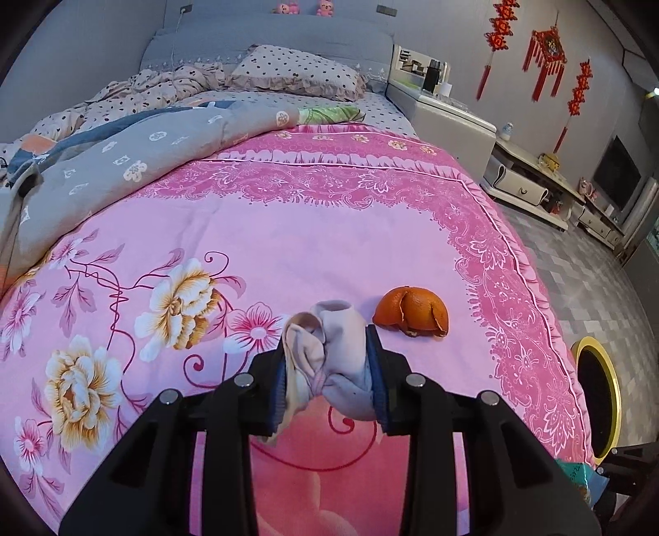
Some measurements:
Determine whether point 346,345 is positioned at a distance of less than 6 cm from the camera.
nope
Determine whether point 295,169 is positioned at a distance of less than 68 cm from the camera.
yep
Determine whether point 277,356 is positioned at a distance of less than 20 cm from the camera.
yep
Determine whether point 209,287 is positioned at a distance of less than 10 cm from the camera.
nope
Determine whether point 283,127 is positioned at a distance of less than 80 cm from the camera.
yep
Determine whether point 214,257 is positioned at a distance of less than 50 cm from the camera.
yep
